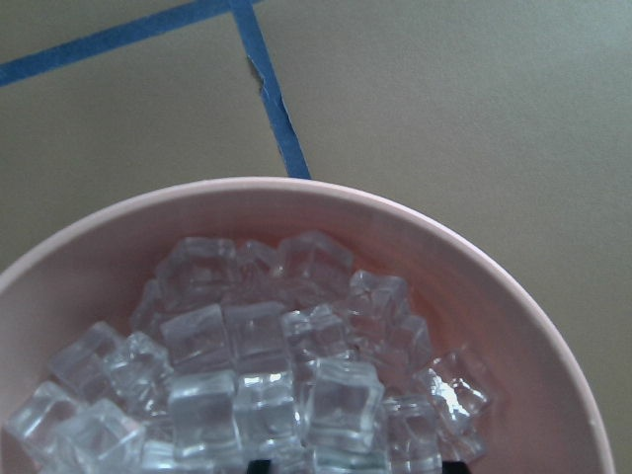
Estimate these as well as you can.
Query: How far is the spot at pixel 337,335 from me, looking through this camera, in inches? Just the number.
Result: 6.8
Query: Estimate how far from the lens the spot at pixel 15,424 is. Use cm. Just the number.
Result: 15.7
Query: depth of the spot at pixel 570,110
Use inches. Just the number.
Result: 9.0
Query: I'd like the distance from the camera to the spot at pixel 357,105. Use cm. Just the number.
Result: 22.4
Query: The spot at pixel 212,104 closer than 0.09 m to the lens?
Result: no
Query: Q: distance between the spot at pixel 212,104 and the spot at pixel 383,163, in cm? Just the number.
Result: 8.8
